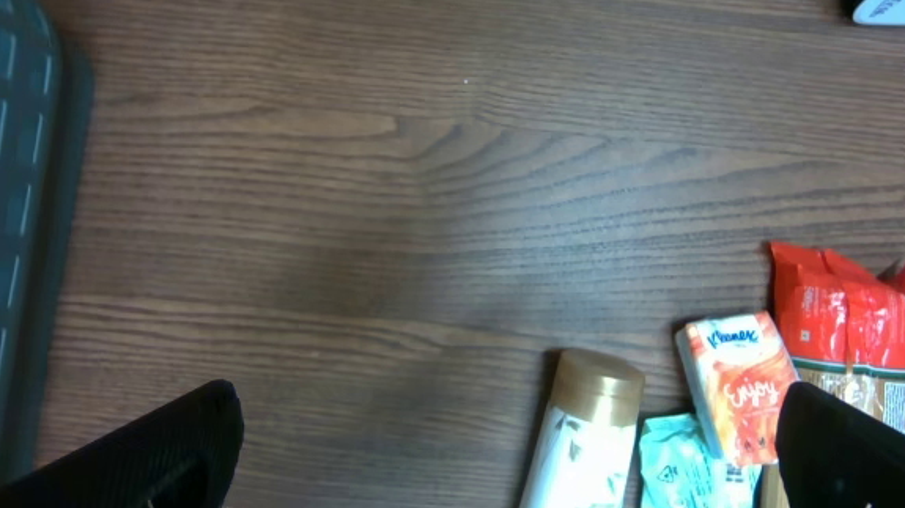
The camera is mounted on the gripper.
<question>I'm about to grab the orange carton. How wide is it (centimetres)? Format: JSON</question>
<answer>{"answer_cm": 6}</answer>
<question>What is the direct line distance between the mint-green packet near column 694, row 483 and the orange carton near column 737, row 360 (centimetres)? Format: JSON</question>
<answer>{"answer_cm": 7}</answer>
